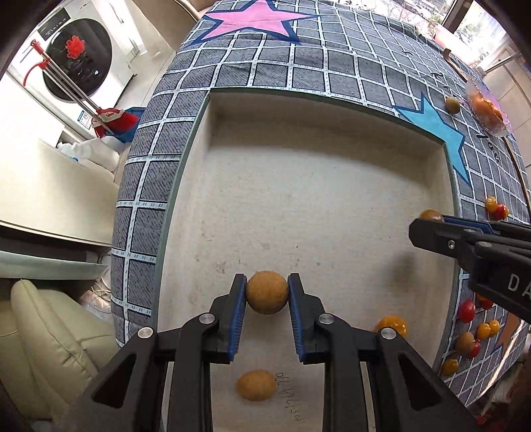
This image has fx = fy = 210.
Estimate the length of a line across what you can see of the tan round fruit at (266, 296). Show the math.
Real span ≈ 2.4 cm
Edges: (266, 270), (266, 314)
Span in the image = 314 − 270 = 44 px
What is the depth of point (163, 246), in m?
0.108
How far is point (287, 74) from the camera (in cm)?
16.9
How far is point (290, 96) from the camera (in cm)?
12.8
